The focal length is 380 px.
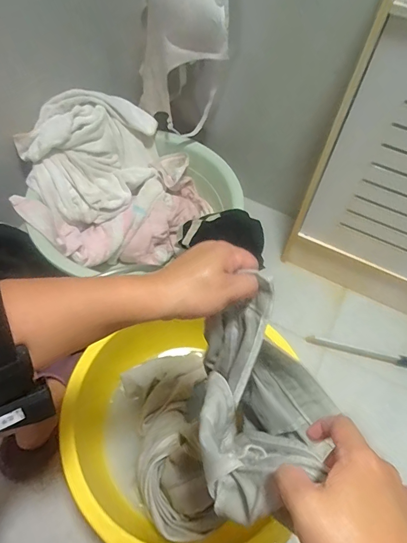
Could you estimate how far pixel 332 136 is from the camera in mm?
682

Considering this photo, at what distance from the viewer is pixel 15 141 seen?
79.7 cm

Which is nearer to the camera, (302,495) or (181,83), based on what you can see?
(302,495)

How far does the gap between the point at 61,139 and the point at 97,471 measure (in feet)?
2.106

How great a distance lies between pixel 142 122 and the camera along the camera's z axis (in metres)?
0.919

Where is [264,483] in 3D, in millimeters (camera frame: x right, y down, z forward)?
(47, 166, 314)

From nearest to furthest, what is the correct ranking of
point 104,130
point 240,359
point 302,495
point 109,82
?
point 302,495
point 240,359
point 104,130
point 109,82

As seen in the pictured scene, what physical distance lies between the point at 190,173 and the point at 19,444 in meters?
0.683

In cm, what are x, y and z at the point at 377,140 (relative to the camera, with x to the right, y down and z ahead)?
(30.1, -22.8, 65.6)

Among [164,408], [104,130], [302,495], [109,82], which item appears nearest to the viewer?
[302,495]

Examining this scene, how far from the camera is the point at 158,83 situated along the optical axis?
2.685 ft

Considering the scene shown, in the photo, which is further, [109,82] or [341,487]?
[109,82]

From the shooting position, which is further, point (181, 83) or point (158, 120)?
point (158, 120)

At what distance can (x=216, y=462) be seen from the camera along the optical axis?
34.2cm

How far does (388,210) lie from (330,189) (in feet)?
0.382

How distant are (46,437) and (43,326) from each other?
1.589 feet

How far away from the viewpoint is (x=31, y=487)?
2.141 feet

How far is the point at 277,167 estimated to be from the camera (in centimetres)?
95.7

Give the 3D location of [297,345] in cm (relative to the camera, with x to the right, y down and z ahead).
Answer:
(20.5, 16.1, 85.9)

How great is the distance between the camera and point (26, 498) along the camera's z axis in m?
0.642

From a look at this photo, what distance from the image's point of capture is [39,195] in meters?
0.822

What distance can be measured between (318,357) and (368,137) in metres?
0.464

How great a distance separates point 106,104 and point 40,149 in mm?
197
